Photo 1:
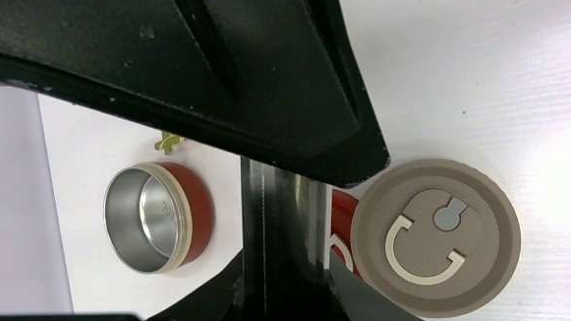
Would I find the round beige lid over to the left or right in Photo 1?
right

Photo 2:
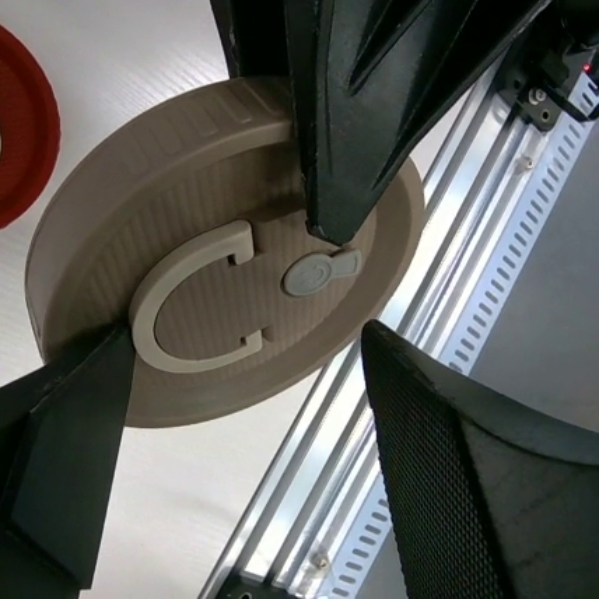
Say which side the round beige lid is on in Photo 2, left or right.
left

